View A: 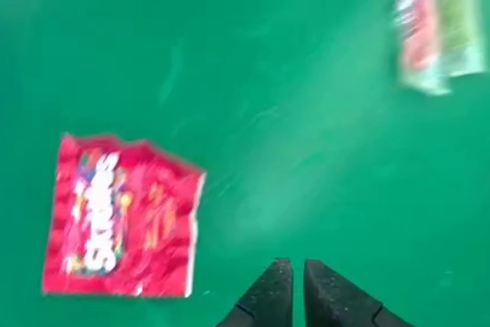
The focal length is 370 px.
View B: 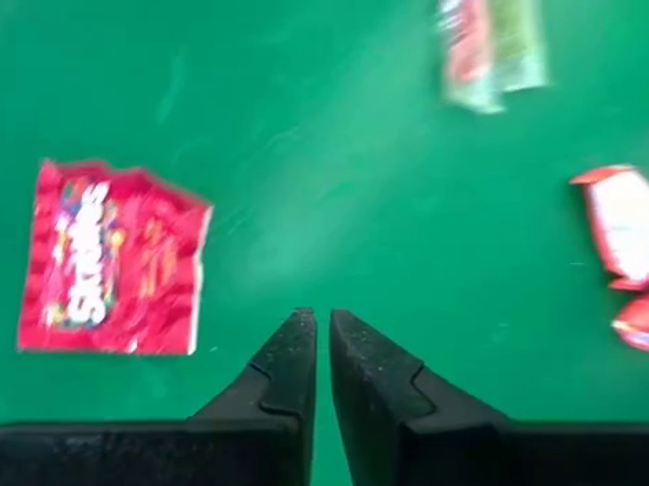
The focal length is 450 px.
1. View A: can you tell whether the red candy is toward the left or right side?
left
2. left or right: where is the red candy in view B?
left
